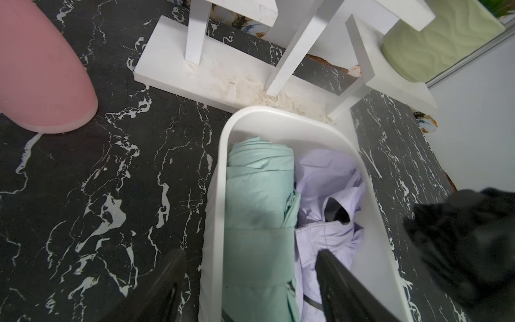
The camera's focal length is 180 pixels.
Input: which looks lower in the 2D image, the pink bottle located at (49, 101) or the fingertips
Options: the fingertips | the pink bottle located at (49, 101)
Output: the fingertips
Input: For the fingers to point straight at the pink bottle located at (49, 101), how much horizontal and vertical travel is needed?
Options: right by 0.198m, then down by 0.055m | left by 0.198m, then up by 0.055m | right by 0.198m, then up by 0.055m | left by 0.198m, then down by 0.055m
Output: left by 0.198m, then up by 0.055m
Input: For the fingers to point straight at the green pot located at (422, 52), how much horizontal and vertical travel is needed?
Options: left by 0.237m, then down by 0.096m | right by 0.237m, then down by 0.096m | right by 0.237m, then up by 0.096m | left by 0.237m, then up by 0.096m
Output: right by 0.237m, then up by 0.096m
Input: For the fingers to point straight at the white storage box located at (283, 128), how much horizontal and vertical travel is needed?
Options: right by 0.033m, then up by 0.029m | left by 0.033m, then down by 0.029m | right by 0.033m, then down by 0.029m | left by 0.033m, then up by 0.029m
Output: right by 0.033m, then up by 0.029m
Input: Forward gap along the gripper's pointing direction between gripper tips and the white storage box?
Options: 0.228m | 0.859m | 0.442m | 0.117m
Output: 0.117m
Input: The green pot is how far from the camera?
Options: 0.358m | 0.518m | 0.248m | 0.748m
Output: 0.248m
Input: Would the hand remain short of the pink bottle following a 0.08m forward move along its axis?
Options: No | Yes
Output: Yes
